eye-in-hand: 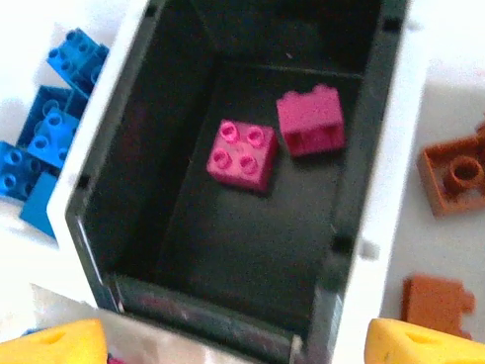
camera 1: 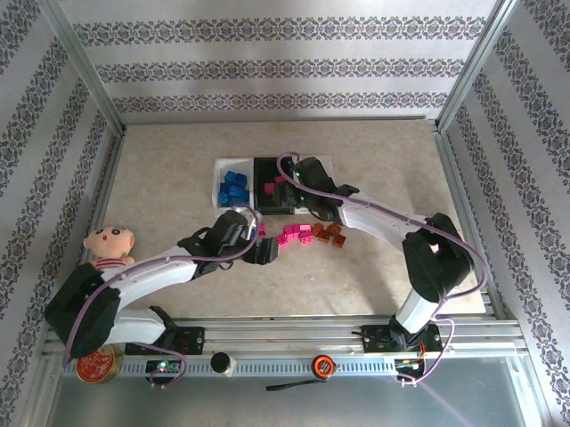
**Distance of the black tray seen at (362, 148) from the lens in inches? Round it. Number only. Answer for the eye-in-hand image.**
6

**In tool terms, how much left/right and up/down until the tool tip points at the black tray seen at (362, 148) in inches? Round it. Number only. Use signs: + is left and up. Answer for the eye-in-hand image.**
(-2, 1)

